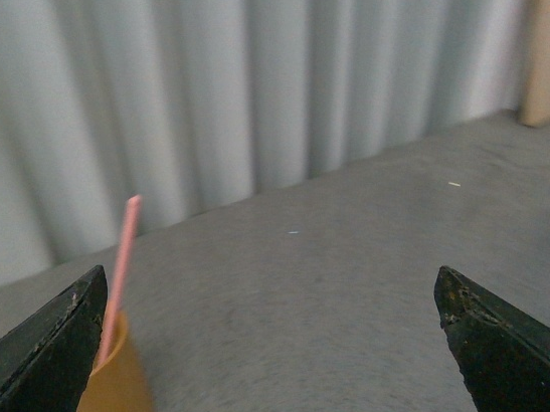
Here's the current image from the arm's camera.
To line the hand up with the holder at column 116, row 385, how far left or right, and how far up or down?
Move 3.7 in to the left and 8.3 in down.
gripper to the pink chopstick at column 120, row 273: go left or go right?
Pretty sure it's left.
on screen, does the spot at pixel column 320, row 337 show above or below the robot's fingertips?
In the picture, the spot at pixel column 320, row 337 is below the robot's fingertips.
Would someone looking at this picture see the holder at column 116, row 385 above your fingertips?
No.
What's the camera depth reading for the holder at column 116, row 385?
11.8 in or so.
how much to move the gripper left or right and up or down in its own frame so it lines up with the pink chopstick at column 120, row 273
To line the gripper up with the pink chopstick at column 120, row 273 in its own frame, it should move 3.6 in to the left and 5.4 in down.
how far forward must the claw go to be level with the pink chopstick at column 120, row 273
About 6.0 in.
